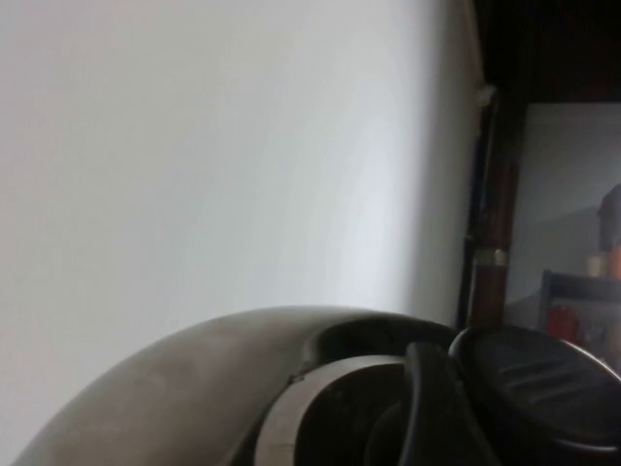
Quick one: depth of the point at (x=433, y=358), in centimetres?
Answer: Roughly 10.3 centimetres.
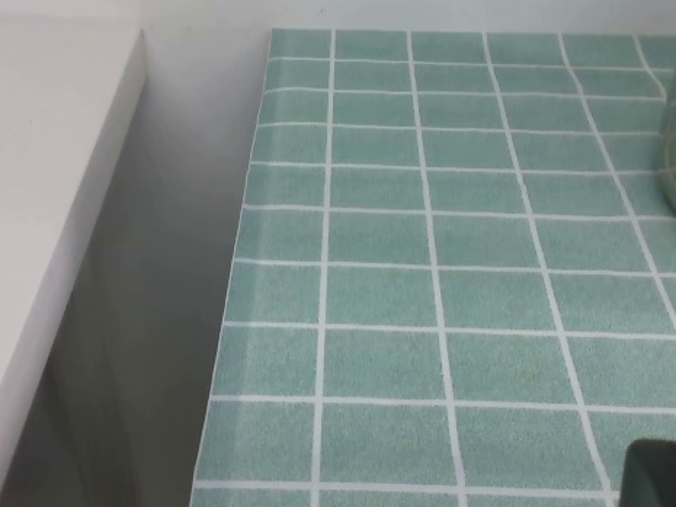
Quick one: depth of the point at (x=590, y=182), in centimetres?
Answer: Roughly 44.3 centimetres.
